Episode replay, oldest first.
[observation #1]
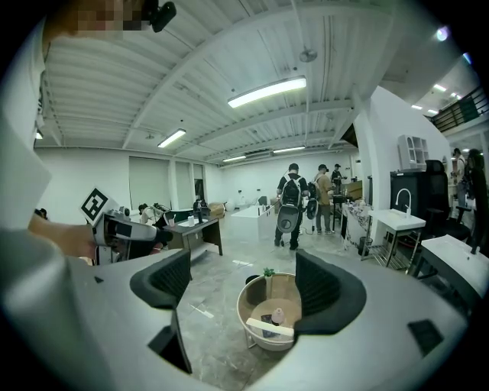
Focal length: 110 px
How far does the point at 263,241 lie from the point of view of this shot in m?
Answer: I'd estimate 2.51 m.
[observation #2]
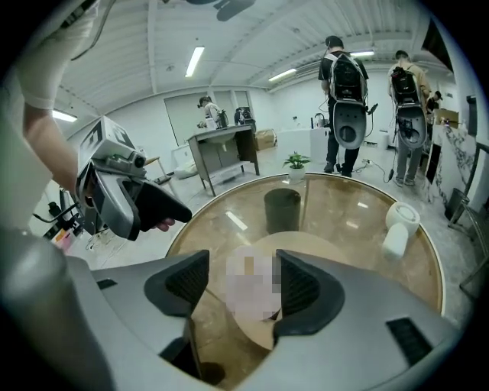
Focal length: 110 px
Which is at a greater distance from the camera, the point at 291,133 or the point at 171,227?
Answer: Looks like the point at 291,133.
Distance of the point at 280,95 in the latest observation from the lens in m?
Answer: That's 4.43 m.
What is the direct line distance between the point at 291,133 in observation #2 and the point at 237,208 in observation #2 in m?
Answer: Estimated: 1.93 m.
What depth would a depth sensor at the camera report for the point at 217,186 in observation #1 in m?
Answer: Depth: 5.45 m.
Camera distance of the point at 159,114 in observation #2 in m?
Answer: I'd estimate 2.89 m.
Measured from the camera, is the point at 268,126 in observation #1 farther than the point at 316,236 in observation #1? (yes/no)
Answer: yes
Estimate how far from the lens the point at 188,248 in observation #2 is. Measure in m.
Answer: I'd say 0.27 m.
